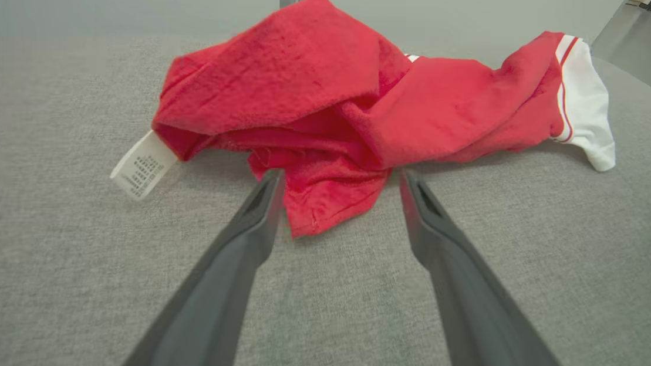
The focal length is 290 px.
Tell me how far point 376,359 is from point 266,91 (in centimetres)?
13.5

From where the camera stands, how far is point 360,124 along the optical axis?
5.81 inches

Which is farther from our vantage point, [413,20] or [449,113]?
[413,20]

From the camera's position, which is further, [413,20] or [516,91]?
[413,20]

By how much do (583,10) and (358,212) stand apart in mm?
1062

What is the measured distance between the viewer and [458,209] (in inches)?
7.52

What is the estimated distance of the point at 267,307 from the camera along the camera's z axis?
0.14m

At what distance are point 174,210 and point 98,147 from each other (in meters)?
0.08

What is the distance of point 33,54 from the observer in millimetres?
258

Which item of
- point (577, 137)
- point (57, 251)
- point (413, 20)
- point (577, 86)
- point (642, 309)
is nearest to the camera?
point (57, 251)

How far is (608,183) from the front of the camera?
0.23 metres

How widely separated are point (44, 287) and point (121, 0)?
23.78 inches

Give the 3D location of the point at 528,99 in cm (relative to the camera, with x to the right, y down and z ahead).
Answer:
(15.8, -6.5, 21.3)

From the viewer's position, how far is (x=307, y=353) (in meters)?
0.14

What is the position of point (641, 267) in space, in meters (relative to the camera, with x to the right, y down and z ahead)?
(0.217, 0.059, 0.185)

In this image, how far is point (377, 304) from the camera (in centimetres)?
15.1

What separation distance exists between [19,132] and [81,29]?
0.51 m

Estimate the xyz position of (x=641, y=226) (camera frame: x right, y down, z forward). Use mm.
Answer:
(243, 34, 207)

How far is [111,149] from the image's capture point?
0.19 m

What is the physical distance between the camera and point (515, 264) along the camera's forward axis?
0.569ft

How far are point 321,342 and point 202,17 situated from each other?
2.139 feet

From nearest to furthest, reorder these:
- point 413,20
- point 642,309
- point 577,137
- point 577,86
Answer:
point 642,309, point 577,137, point 577,86, point 413,20
